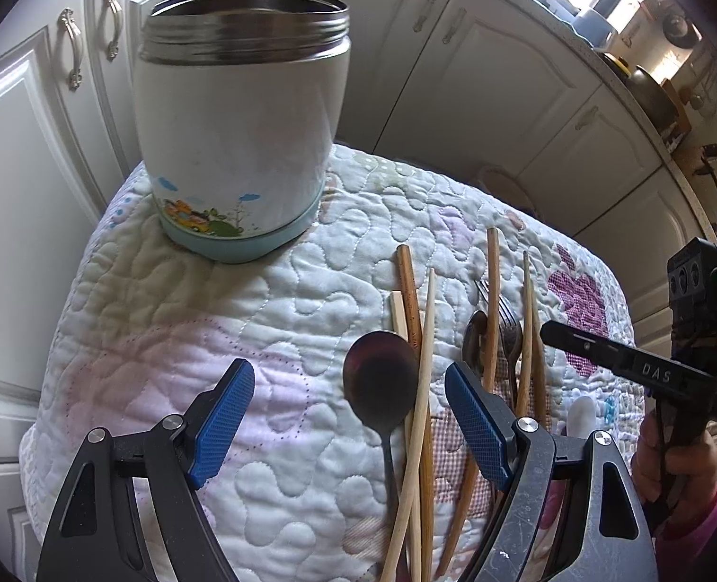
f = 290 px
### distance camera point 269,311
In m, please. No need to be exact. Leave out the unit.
0.15

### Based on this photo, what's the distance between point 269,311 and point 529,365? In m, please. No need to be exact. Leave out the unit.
0.16

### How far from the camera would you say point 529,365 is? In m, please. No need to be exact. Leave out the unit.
0.16

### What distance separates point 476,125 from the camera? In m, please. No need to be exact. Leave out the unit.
0.67

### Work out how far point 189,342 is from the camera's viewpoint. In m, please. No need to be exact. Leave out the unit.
0.13

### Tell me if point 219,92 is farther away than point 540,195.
No

